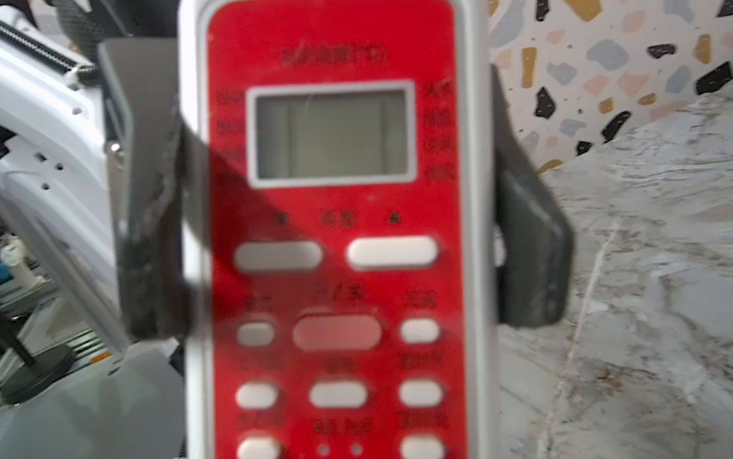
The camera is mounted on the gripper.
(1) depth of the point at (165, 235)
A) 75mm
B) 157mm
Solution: A)
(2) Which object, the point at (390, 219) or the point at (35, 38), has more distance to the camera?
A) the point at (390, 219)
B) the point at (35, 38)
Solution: B)
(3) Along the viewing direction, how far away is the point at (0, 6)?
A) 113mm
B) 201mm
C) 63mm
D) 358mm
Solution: D)
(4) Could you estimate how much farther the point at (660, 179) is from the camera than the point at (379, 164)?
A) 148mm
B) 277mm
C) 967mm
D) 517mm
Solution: D)
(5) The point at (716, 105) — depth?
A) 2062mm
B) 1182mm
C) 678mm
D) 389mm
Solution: C)
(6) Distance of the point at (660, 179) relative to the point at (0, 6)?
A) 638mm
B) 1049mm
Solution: A)
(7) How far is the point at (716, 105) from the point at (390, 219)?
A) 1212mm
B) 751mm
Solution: B)
